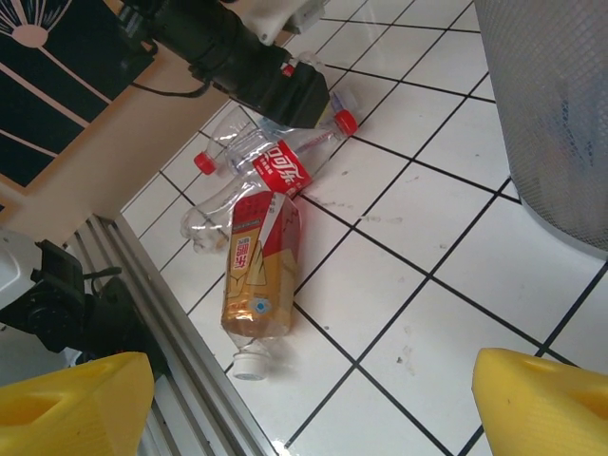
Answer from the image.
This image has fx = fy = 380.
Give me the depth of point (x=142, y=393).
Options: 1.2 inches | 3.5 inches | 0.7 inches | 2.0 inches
3.5 inches
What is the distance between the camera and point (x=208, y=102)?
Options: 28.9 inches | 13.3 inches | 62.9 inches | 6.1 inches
28.9 inches
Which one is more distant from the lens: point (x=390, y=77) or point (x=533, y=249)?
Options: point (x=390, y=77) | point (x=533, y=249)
point (x=390, y=77)
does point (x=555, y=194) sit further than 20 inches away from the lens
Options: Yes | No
No
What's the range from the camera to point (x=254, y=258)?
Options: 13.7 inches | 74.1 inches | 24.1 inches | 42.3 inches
13.7 inches
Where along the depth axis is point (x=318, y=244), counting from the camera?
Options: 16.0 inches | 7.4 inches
16.0 inches
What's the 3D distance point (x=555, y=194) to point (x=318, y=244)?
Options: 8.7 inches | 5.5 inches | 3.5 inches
8.7 inches
